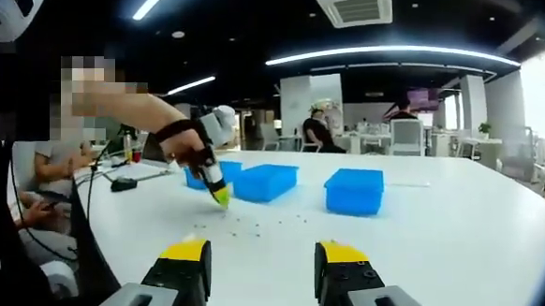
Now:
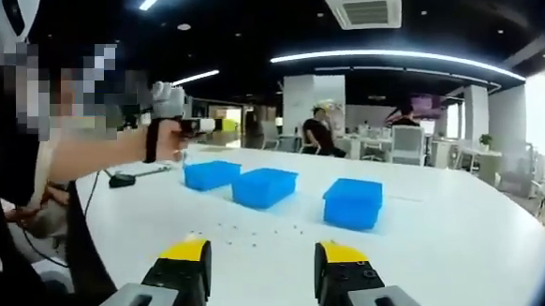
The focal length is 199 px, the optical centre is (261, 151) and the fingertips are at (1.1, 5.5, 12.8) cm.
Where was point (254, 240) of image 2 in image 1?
[257, 230]
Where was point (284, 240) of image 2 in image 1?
[287, 230]
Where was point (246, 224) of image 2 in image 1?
[249, 216]
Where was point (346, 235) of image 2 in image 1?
[350, 223]
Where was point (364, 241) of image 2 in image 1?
[369, 227]
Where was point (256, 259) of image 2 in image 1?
[258, 251]
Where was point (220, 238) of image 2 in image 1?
[224, 230]
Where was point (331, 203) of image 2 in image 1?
[333, 191]
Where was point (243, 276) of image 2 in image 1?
[247, 265]
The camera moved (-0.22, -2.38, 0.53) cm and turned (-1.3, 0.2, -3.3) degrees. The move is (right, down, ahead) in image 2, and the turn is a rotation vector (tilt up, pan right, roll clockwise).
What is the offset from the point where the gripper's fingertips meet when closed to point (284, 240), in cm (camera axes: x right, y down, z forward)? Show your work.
Match in image 1: (287, 230)
Lens distortion: too large to triangulate
Estimated depth: about 30.8 cm
Right of the camera: about 3.8 cm
Down from the camera: about 15.1 cm
Offset = (right, down, depth) - fingertips = (3.8, 15.1, 30.8) - (1.1, 5.5, 12.8) = (2.7, 9.6, 18.0) cm
Between the fingers? no
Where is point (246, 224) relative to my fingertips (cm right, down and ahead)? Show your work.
Match in image 1: (249, 216)
Lens distortion: small
Corrected for the turn = (249, 216) rotated by (1.3, -0.2, 3.3) degrees = (245, 210)
Parallax in y = 210 - 224 = -14 px
Pixels from centre = 210 - 151 = 59 px
Depth = (focal length * move down - pixels from centre * move ahead) / parallax = (199 * (-2.38) - 59 * 0.53) / (-14) = (-473.62 - 31.27) / (-14) = -504.89 / (-14) = 36.1 cm
Right of the camera: about -2.8 cm
Down from the camera: about 14.0 cm
Offset = (right, down, depth) - fingertips = (-2.8, 14.0, 36.1) - (1.1, 5.5, 12.8) = (-3.9, 8.5, 23.3) cm
Between the fingers? no
